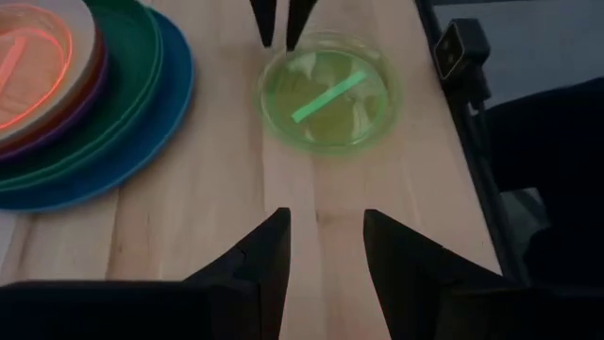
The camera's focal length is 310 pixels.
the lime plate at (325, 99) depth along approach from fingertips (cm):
24.3
